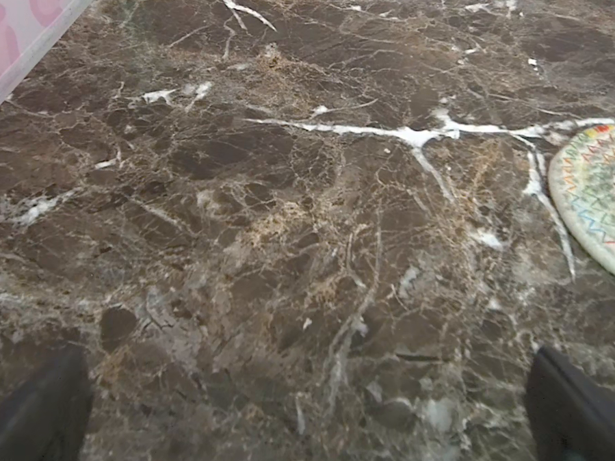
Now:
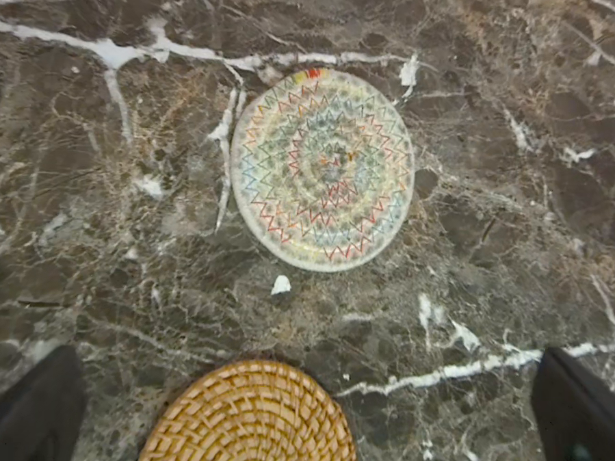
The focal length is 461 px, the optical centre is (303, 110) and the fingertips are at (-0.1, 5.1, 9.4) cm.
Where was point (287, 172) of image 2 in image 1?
out of view
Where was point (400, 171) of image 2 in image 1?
out of view
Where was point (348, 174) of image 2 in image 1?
out of view
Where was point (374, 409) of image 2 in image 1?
out of view
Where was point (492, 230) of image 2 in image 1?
out of view
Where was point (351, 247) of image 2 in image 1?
out of view
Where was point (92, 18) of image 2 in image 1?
[389, 115]
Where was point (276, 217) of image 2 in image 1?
out of view
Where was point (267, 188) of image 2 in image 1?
[612, 228]
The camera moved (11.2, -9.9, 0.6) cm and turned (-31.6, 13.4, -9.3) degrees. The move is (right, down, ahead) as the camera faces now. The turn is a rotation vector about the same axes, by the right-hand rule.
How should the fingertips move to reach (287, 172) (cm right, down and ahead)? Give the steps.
Same point in image 1: out of view, so can't triangulate
Depth by eye ≈ 24.8 cm
Right of the camera ≈ -0.9 cm
Down from the camera ≈ 3.1 cm
Offset = (right, down, depth) − fingertips = (-0.9, 3.1, 24.8) − (-0.1, 5.1, 9.4) = (-0.8, -2.0, 15.4) cm
Is that point where the fingertips would close? no
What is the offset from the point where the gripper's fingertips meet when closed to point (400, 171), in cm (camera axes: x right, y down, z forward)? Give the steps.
Same point in image 1: out of view, so can't triangulate
Depth by eye ≈ 26.6 cm
Right of the camera ≈ 5.6 cm
Down from the camera ≈ 3.3 cm
Offset = (right, down, depth) − fingertips = (5.6, 3.3, 26.6) − (-0.1, 5.1, 9.4) = (5.7, -1.8, 17.2) cm
Is that point where the fingertips would close? no
